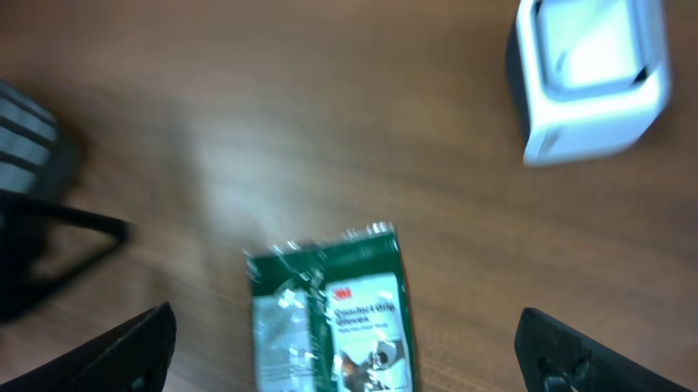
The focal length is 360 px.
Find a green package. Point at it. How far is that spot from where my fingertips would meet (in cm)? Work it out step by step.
Where the fingertips would meet: at (344, 324), depth ≈ 9.5 cm
Green package: at (333, 335), depth ≈ 29.0 cm
Forward = object depth − fingertip depth = 29.0 − 9.5 = 19.5 cm
Right of the fingertips ≈ -1.0 cm
Down from the fingertips ≈ 8.1 cm
Distance = √(forward² + right² + down²) = √(19.5² + (-1.0)² + 8.1²) = 21.1 cm
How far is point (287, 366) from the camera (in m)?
0.291
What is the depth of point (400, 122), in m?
0.351
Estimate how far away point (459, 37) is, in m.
0.366
